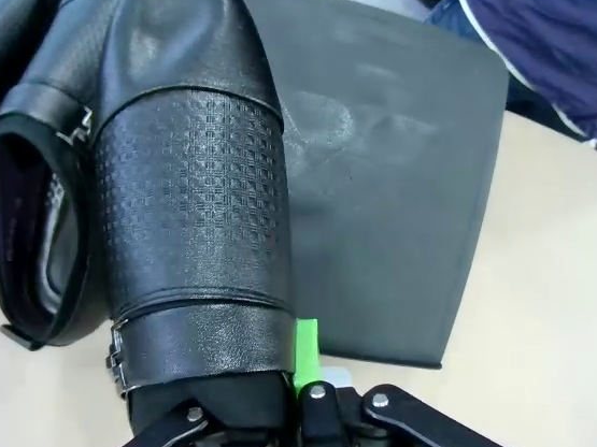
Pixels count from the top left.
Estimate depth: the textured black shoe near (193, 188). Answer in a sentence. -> That's 4.2 inches.
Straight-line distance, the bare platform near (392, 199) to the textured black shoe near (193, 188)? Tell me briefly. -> Estimated: 7.1 inches.
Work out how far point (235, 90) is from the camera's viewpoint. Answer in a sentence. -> Point (235, 90) sits about 4.5 inches away.
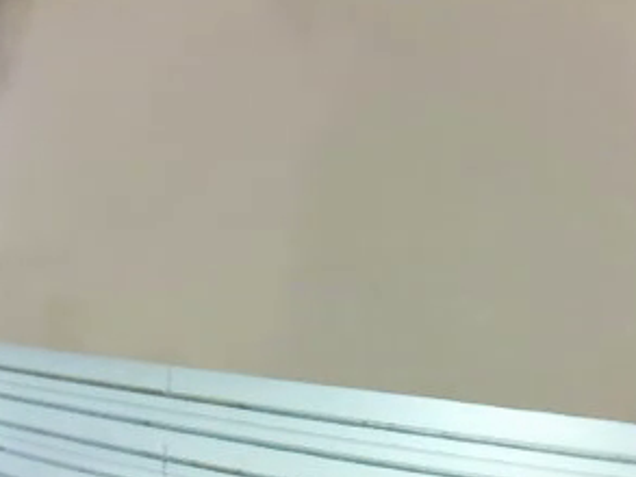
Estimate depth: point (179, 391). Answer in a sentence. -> That's 27.4 inches.
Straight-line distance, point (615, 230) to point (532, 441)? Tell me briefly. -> Estimated: 8.2 inches.
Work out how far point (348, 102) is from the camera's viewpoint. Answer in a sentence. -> Point (348, 102) sits about 19.2 inches away.
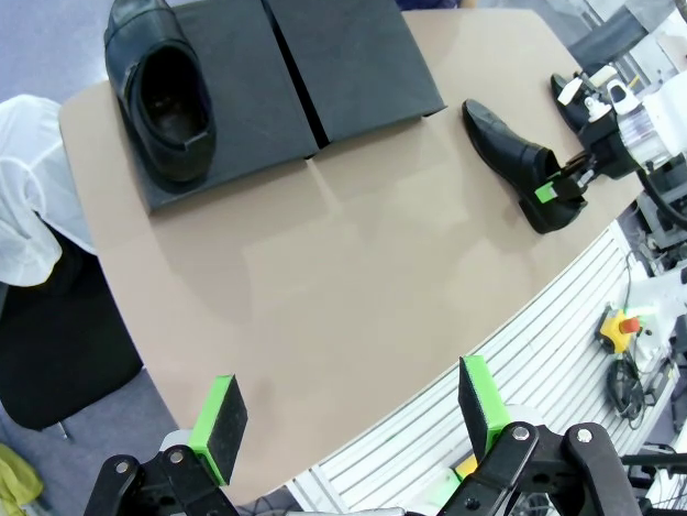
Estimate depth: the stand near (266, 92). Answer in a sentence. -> That's 17.9 inches.
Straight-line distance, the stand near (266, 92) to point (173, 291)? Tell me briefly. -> Estimated: 10.4 inches.
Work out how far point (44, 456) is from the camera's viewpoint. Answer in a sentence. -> Point (44, 456) sits about 38.1 inches away.
